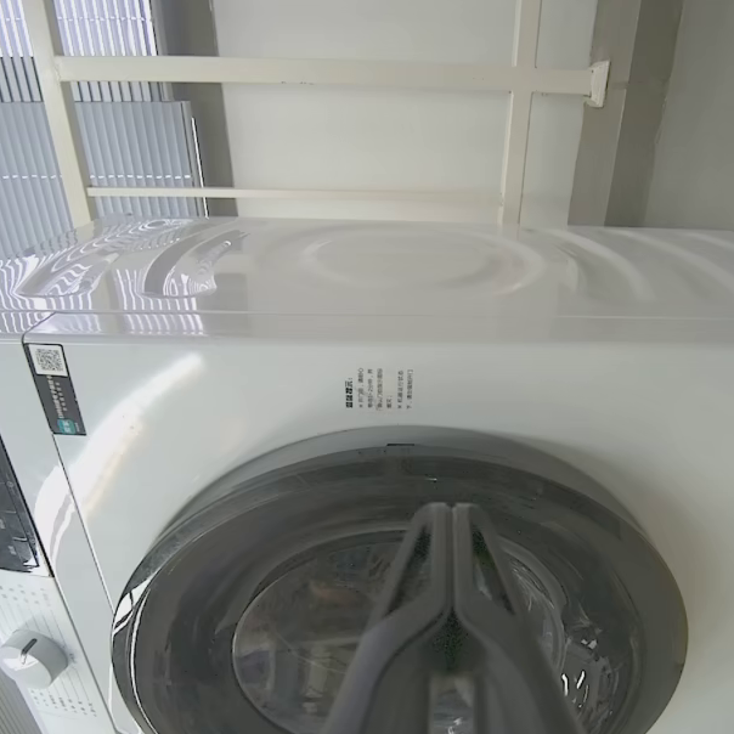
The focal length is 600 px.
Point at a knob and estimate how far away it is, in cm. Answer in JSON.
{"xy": [30, 658], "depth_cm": 48.0}
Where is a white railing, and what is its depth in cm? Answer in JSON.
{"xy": [528, 80], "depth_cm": 94.3}
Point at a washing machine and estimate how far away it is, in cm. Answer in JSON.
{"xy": [193, 393], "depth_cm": 37.8}
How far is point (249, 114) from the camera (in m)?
0.990
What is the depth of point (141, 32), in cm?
91.2
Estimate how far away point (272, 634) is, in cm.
48.3
